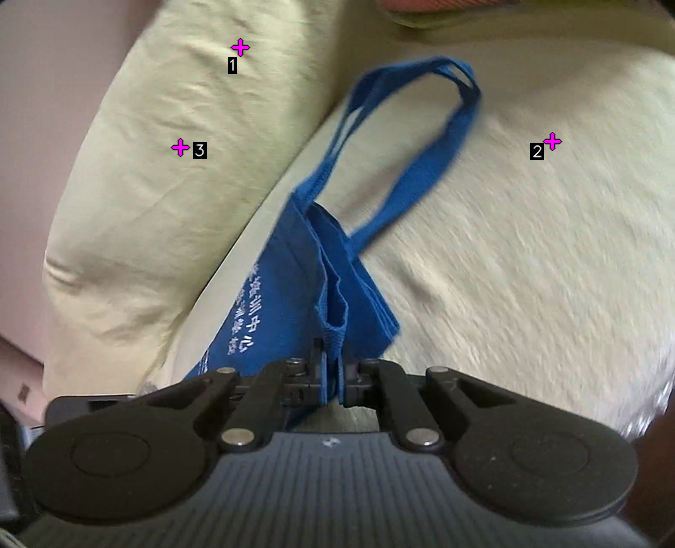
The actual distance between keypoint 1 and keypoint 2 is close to 50 cm.
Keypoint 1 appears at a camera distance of 40 cm.
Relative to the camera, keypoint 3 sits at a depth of 48 cm.
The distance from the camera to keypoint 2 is 11 cm.
